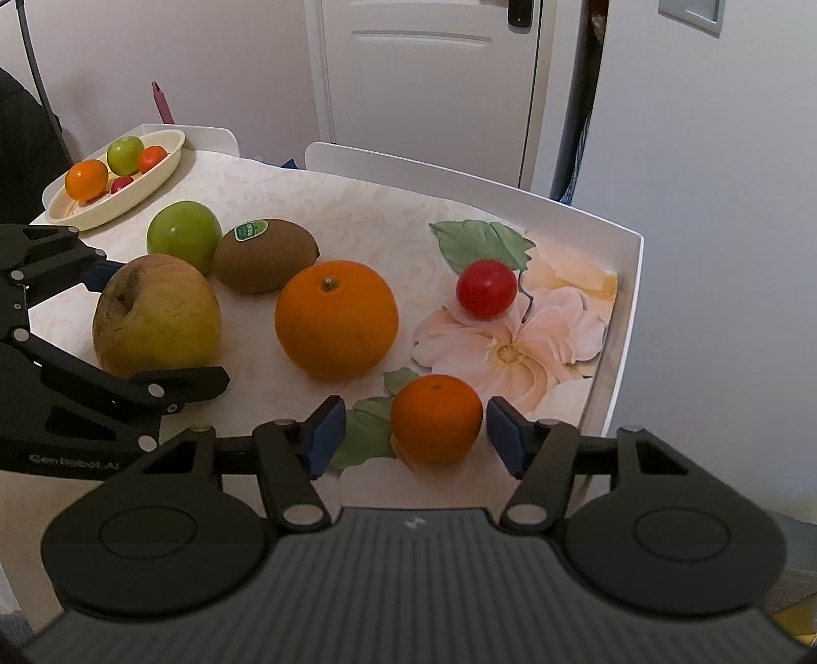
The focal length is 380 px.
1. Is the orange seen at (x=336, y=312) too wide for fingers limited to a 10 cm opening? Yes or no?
No.
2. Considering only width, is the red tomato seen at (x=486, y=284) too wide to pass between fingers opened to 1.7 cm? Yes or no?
Yes.
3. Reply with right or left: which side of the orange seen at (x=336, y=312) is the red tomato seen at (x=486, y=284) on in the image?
Right.
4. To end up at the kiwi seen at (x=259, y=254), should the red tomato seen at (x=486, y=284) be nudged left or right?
Left.
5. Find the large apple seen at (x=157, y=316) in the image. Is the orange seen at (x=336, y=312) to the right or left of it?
Right.
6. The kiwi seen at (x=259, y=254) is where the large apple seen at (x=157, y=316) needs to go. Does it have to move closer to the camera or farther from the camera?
Farther.
